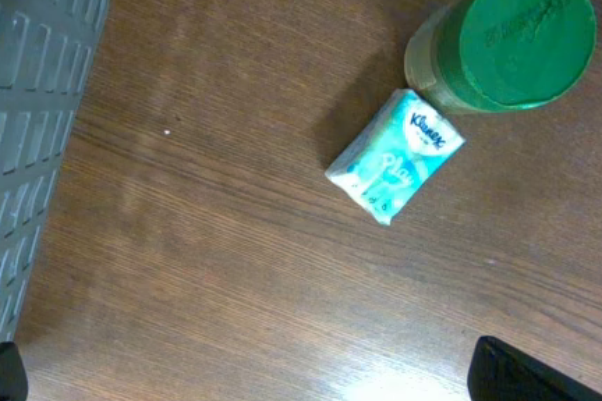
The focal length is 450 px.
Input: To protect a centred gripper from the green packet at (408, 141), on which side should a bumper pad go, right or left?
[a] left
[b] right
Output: [b]
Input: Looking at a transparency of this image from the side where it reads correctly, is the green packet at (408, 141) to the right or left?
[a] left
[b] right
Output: [b]
